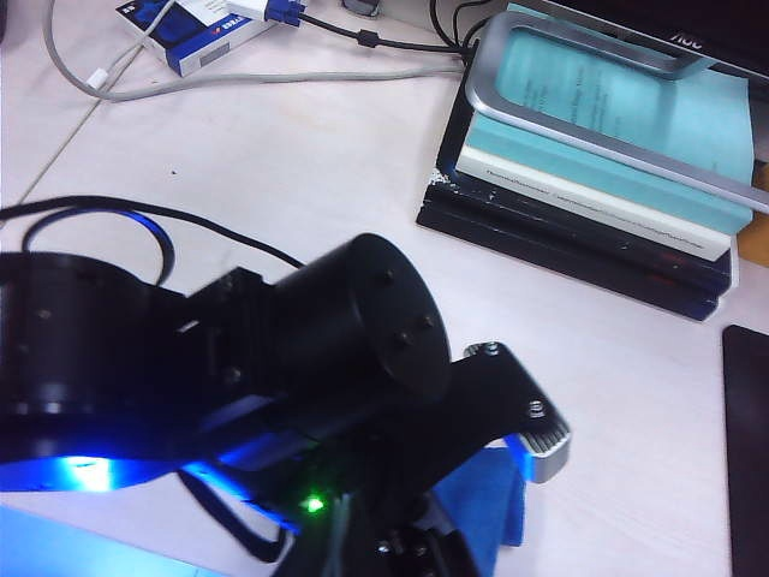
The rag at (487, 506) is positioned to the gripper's right.
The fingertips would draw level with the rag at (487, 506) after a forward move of 6.8 in.
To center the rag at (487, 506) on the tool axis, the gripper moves 2.7 in to the right and 9.2 in down.
